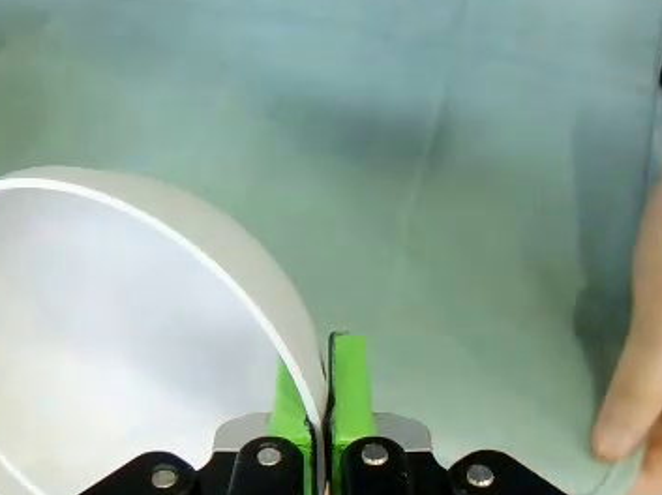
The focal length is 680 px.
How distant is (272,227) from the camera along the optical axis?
346 millimetres

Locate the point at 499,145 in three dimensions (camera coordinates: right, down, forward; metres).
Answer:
(0.083, -0.049, 0.324)

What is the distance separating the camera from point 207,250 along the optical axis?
0.119 m

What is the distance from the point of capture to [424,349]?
32.3 centimetres

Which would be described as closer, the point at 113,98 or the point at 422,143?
the point at 422,143

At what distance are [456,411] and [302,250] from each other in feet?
0.360

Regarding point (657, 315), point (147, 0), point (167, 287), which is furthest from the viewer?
point (147, 0)

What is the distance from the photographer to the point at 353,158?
342 millimetres

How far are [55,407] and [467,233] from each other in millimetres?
218

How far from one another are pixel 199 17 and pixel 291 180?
104 millimetres

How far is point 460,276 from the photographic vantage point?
328 millimetres

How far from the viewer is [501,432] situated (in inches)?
12.79

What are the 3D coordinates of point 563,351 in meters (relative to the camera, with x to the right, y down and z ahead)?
(0.116, 0.053, 0.325)

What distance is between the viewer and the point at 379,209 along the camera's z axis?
0.334 m

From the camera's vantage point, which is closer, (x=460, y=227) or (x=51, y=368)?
(x=51, y=368)

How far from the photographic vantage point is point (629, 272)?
1.027ft

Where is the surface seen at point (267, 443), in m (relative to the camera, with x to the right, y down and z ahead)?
(-0.010, 0.033, 0.110)

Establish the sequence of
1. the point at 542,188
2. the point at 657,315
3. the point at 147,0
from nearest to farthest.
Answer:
the point at 657,315, the point at 542,188, the point at 147,0

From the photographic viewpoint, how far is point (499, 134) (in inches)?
12.72

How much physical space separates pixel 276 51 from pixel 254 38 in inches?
0.58

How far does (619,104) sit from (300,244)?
0.561 feet

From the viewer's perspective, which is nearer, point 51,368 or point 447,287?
point 51,368

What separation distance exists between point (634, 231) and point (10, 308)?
10.81 inches
